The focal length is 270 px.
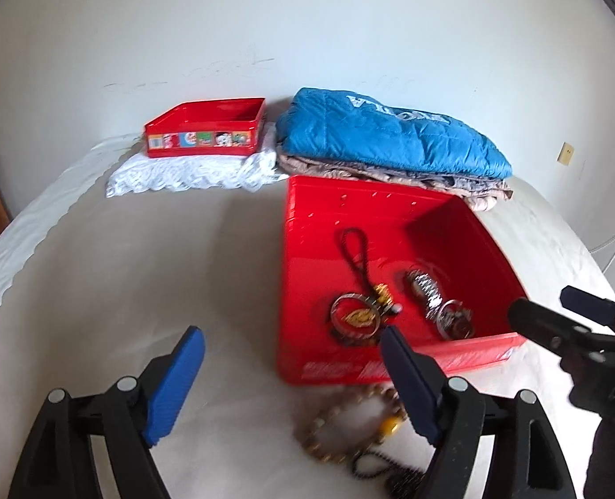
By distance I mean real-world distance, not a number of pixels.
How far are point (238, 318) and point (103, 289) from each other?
0.170 metres

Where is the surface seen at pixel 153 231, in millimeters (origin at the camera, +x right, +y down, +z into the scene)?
(-210, -27, 328)

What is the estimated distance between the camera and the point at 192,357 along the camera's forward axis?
9.4 centimetres

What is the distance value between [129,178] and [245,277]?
30.9cm

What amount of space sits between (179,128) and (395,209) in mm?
404

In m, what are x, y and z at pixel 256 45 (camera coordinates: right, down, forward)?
(-0.118, -0.509, 0.526)

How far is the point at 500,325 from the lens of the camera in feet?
0.815

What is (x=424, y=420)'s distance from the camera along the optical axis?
0.212ft

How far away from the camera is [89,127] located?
593mm

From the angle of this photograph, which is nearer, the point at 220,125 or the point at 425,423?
the point at 425,423

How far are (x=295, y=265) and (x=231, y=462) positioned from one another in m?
0.216

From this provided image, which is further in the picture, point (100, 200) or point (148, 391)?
point (100, 200)

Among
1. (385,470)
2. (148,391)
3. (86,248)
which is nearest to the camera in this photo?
(148,391)

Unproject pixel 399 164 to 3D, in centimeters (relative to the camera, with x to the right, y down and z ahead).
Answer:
(15.9, -14.8, 43.7)

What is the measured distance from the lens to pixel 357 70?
0.578 m

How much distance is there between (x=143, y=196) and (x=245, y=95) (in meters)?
0.401

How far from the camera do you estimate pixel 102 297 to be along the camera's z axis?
0.238 metres

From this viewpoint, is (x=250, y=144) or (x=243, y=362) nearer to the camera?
(x=243, y=362)

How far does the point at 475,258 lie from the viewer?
312 mm

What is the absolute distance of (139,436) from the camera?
4.5 centimetres

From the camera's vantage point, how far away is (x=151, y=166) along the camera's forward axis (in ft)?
1.348

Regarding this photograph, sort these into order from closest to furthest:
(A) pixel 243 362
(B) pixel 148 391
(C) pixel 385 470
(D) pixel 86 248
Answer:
1. (B) pixel 148 391
2. (C) pixel 385 470
3. (A) pixel 243 362
4. (D) pixel 86 248

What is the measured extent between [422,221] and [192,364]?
37.1 cm
